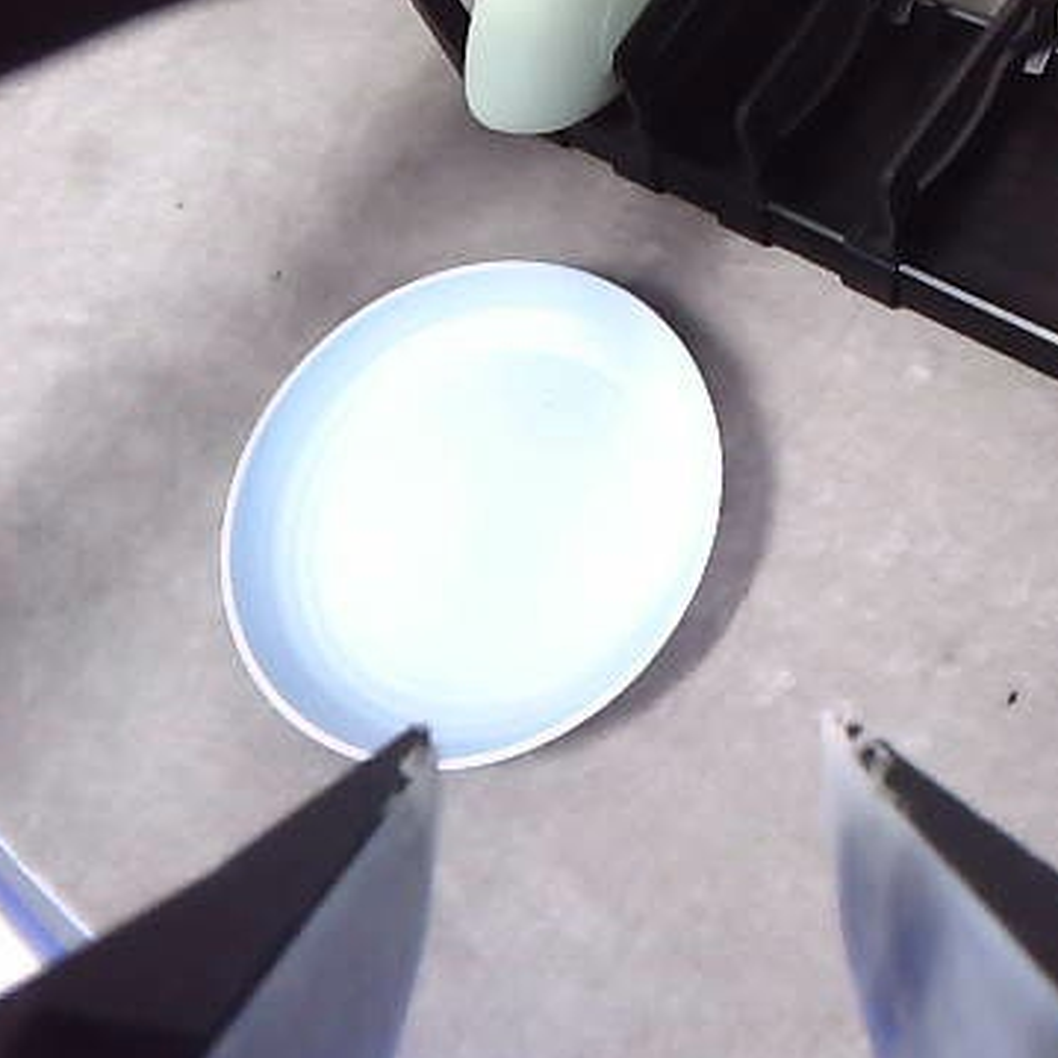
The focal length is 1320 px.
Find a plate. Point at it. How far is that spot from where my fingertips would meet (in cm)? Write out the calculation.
Where the fingertips would meet: pixel (652, 758), depth ≈ 13.4 cm
Plate: pixel (475, 490), depth ≈ 51.6 cm
Forward = object depth - fingertip depth = 51.6 - 13.4 = 38.2 cm
Right of the fingertips ≈ -6.9 cm
Down from the fingertips ≈ -3.0 cm
Straight-line distance = √(forward² + right² + down²) = √(38.2² + (-6.9)² + (-3.0)²) = 38.9 cm
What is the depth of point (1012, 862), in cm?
10.3
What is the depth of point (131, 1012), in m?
0.077
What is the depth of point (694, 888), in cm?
44.0
